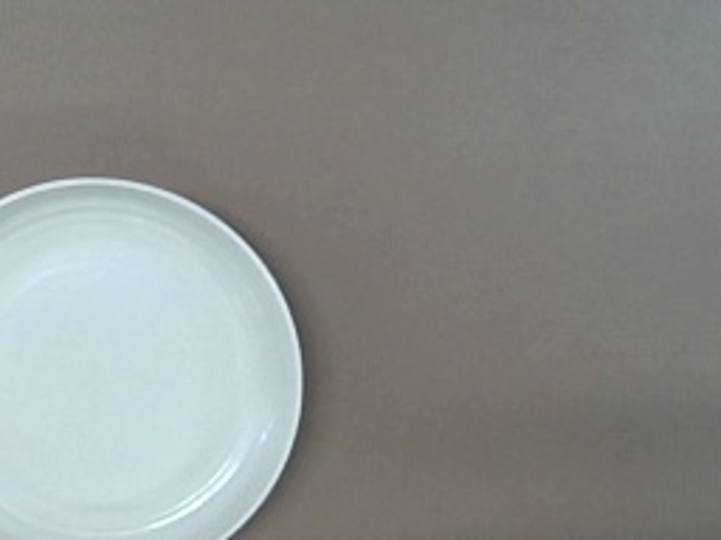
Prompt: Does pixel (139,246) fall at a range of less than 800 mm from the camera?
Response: yes

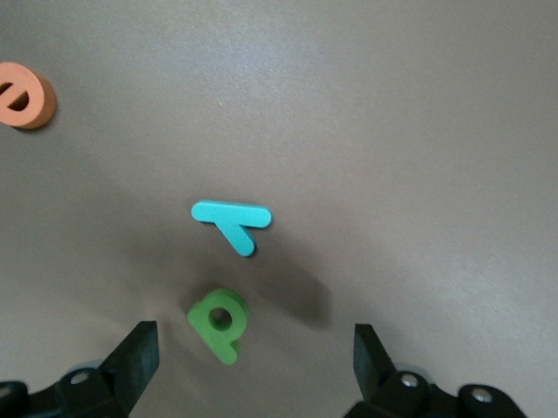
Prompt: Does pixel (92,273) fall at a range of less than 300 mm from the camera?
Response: yes

